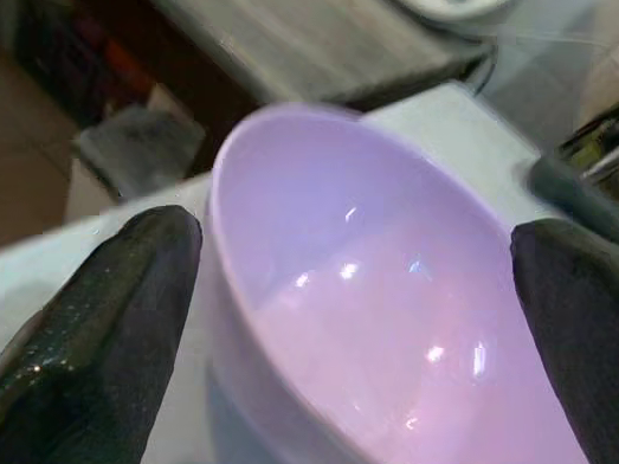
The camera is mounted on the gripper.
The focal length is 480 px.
Input: I need to know: is pixel (350, 31) nearer the camera than pixel (92, 131) is? Return a boolean.
Output: true
Input: I need to know: is pixel (376, 60) nearer the camera than pixel (230, 1) is? Return a boolean.
Output: false
Input: I need to know: is pixel (23, 334) nearer the camera than pixel (541, 181) is? Return a boolean.
Output: true
